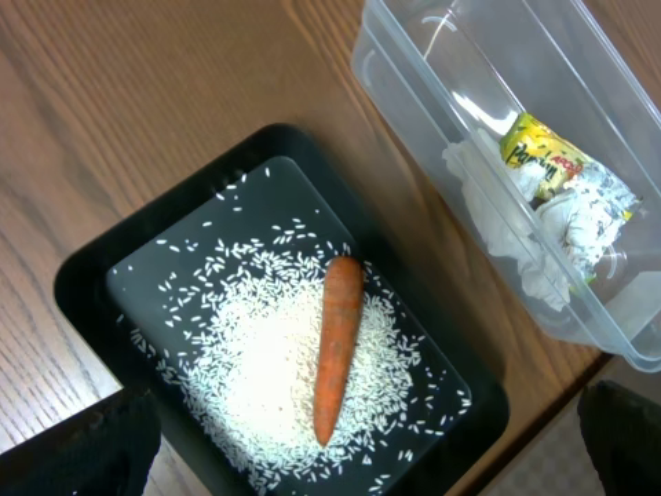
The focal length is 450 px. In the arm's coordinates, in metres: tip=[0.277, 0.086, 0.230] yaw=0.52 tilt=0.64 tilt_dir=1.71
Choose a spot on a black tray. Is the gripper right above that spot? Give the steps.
Black tray: at (105, 290)
Spot straight below the gripper: (277, 336)
Error right in the picture ≈ -0.115 m
Error up in the picture ≈ 0.031 m
Picture right, in the arm's axes = (cos(yaw), sin(yaw)) = (cos(0.52), sin(0.52)) = (0.868, 0.497)
Picture up, in the arm's axes = (-sin(yaw), cos(yaw)) = (-0.497, 0.868)
Move = error right × picture right + error up × picture up = -0.115 × (0.868, 0.497) + 0.031 × (-0.497, 0.868) = (-0.115, -0.030) m
Goal = tip + move = (0.277, 0.086) + (-0.115, -0.030) = (0.162, 0.056) m
Length of the move = √((-0.115)² + (-0.030)²) = 0.119 m
Lined up (within 0.02 m)? 0.119 ≥ 0.02, so no
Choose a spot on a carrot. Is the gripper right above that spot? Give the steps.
Carrot: at (343, 283)
Spot straight below the gripper: (277, 336)
Error right in the picture ≈ 0.042 m
Error up in the picture ≈ 0.037 m
Picture right, in the arm's axes = (cos(yaw), sin(yaw)) = (cos(0.52), sin(0.52)) = (0.868, 0.497)
Picture up, in the arm's axes = (-sin(yaw), cos(yaw)) = (-0.497, 0.868)
Move = error right × picture right + error up × picture up = 0.042 × (0.868, 0.497) + 0.037 × (-0.497, 0.868) = (0.018, 0.053) m
Goal = tip + move = (0.277, 0.086) + (0.018, 0.053) = (0.295, 0.139) m
Length of the move = √(0.018² + 0.053²) = 0.056 m
Lined up (within 0.02 m)? 0.056 ≥ 0.02, so no
